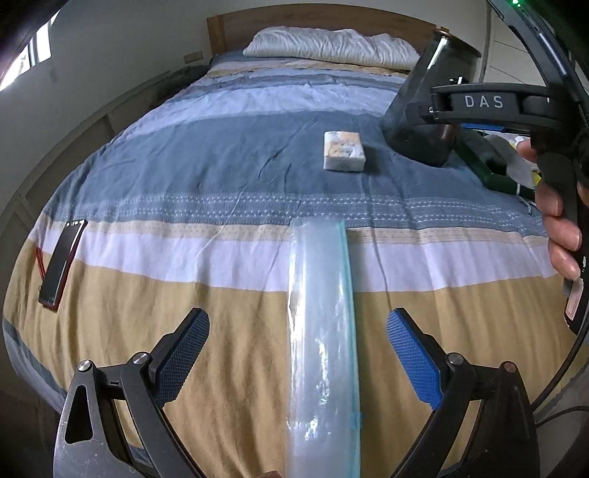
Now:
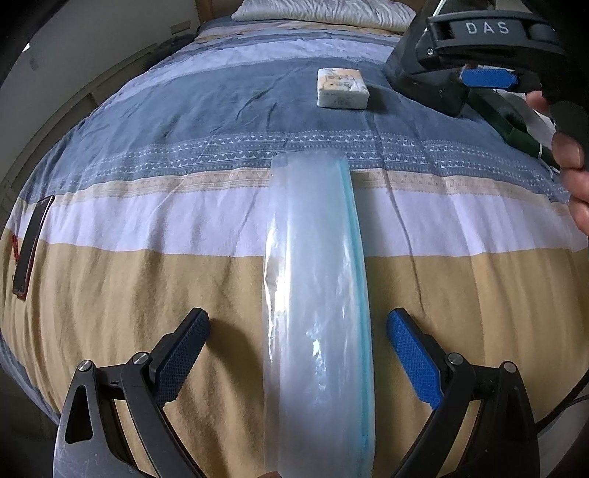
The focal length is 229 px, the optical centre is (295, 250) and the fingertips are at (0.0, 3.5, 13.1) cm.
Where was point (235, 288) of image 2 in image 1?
[266, 313]
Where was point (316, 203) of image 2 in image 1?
[322, 254]
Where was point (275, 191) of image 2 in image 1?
[294, 246]
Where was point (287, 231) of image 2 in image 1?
[303, 274]
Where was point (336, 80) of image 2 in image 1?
[339, 146]
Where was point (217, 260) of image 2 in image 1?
[253, 293]
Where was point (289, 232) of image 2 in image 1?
[304, 275]
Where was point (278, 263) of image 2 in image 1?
[297, 296]
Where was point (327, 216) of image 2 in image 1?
[329, 264]
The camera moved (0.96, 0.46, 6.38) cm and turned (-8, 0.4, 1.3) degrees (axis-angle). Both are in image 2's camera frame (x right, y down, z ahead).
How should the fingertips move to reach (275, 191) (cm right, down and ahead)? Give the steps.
Same point in image 1: (294, 246)
Lens distortion: too large to triangulate
Estimated depth ≈ 14.0 cm
Right of the camera = (x - centre x) × depth / focal length = (275 - 295) × 14.0 / 229 = -1.2 cm
Down from the camera = (y - centre y) × depth / focal length = (191 - 250) × 14.0 / 229 = -3.6 cm
Offset = (right, down, depth) - fingertips = (-1.2, -3.6, 14.0) - (0.0, 3.5, 13.1) = (-1.2, -7.1, 0.9) cm
Would the fingertips close on that exact spot? no
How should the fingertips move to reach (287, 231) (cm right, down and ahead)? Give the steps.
Same point in image 1: (303, 274)
Lens distortion: small
Without the rotation = (303, 274) rotated by (8, -0.4, -1.3) degrees = (302, 242)
Parallax in x = 302 - 287 = 15 px
Pixels from centre = 302 - 295 = 7 px
Depth = (focal length × move right - pixels from centre × move ahead) / parallax = (229 × 0.96 - 7 × 6.38) / 15 = (219.84 - 44.66) / 15 = 175.18 / 15 = 11.7 cm
Right of the camera = (x - centre x) × depth / focal length = (287 - 295) × 11.7 / 229 = -0.4 cm
Down from the camera = (y - centre y) × depth / focal length = (231 - 250) × 11.7 / 229 = -1.0 cm
Offset = (right, down, depth) - fingertips = (-0.4, -1.0, 11.7) - (0.0, 3.5, 13.1) = (-0.4, -4.5, -1.4) cm
Would the fingertips close on that exact spot? no
